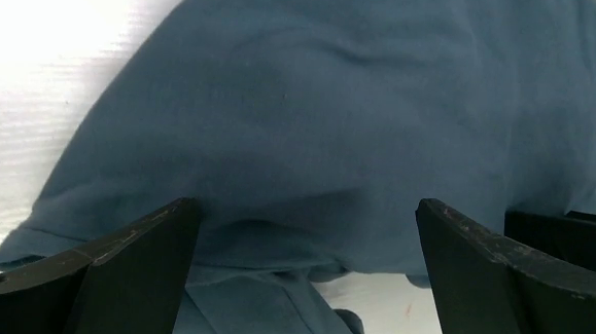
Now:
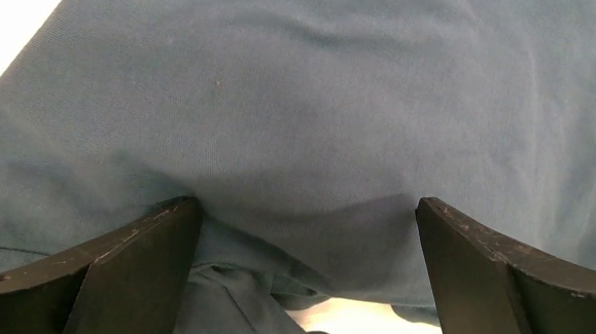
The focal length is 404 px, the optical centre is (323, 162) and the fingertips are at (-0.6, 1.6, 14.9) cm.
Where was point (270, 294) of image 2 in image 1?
[310, 281]
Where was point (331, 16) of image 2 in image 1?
[366, 41]
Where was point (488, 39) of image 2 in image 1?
[483, 55]
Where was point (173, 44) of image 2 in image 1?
[249, 66]
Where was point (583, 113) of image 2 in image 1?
[556, 114]
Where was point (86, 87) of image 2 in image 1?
[177, 103]
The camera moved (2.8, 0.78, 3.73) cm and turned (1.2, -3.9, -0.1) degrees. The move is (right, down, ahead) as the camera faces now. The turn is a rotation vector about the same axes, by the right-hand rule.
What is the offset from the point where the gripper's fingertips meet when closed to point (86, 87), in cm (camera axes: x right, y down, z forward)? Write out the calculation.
Match in image 1: (177, 103)
Lens distortion: small
With the camera's turn undone = (177, 103) rotated by (-1.2, 3.9, 0.1) degrees = (208, 113)
Shift in x = 208 - 86 = 122 px
Pixels from centre = 208 - 323 = -115 px
Depth = (focal length * move right - pixels from centre * move ahead) / shift = (404 * 2.8 - (-115) * 3.73) / 122 = (1131.2 - (-428.95)) / 122 = 1560.15 / 122 = 12.8 cm
Right of the camera = (x - centre x) * depth / focal length = (86 - 323) * 12.8 / 404 = -7.5 cm
Down from the camera = (y - centre y) * depth / focal length = (87 - 162) * 12.8 / 404 = -2.4 cm
From the fingertips = (right, down, depth) - fingertips = (-7.5, -2.4, 12.8) - (-0.6, 1.6, 14.9) = (-6.9, -4.0, -2.1) cm
Between the fingers? no
